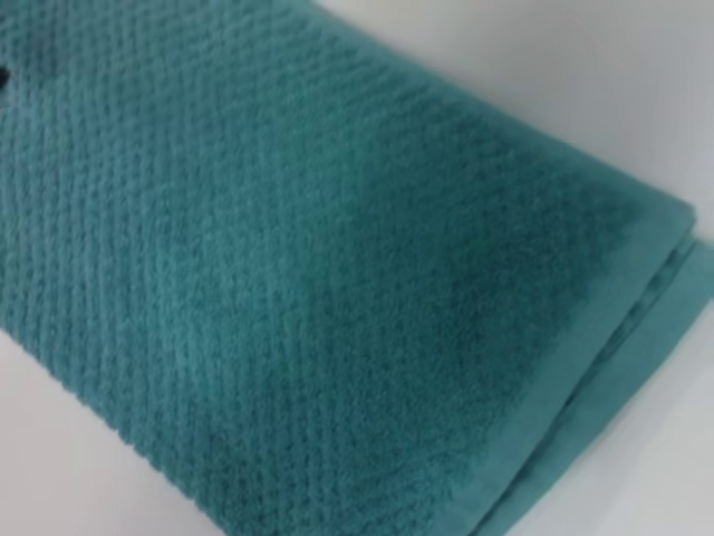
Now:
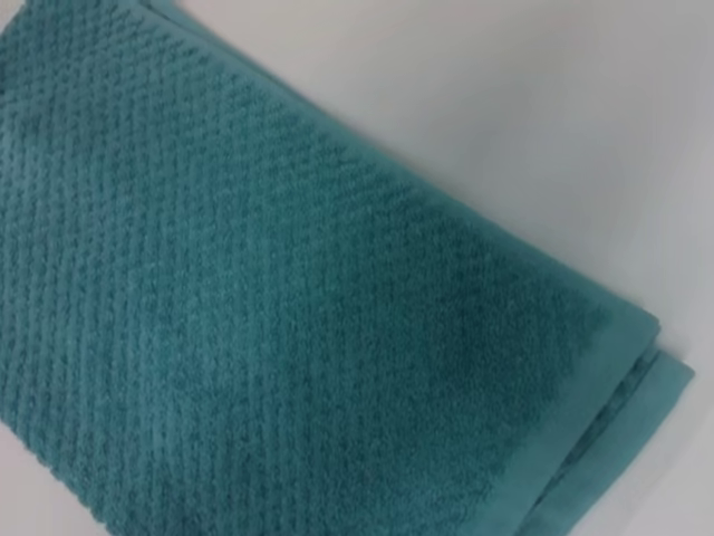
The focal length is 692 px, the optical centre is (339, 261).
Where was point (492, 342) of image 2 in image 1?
[516, 242]
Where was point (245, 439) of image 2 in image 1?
[268, 355]
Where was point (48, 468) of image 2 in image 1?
[73, 394]
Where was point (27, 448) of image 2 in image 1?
[51, 375]
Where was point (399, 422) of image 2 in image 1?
[423, 329]
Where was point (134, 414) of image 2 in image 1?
[155, 336]
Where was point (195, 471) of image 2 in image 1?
[220, 389]
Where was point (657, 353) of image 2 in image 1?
[693, 244]
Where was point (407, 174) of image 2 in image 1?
[421, 73]
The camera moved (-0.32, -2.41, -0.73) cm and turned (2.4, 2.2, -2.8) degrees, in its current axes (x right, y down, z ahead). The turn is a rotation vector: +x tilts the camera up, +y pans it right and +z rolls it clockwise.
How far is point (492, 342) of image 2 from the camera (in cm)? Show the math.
In image 1: (516, 242)
Lens distortion: small
With the camera's turn undone = (516, 242) rotated by (-2.4, -2.2, 2.8) degrees = (488, 279)
Shift in y = 279 − 342 = -63 px
Pixels from centre = 279 − 261 = 18 px
Depth = (focal length × move down − pixels from centre × move ahead) ÷ shift = (692 × (-2.41) − 18 × (-0.73)) ÷ (-63) = (-1667.72 − (-13.14)) ÷ (-63) = -1654.58 ÷ (-63) = 26.3 cm
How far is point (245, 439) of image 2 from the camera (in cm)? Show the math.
In image 1: (268, 355)
Lens distortion: small
With the camera's turn undone = (268, 355) rotated by (-2.4, -2.2, 2.8) degrees = (235, 381)
Shift in y = 381 − 439 = -58 px
Pixels from centre = 381 − 261 = 120 px
Depth = (focal length × move down − pixels from centre × move ahead) ÷ shift = (692 × (-2.41) − 120 × (-0.73)) ÷ (-58) = (-1667.72 − (-87.6)) ÷ (-58) = -1580.12 ÷ (-58) = 27.2 cm
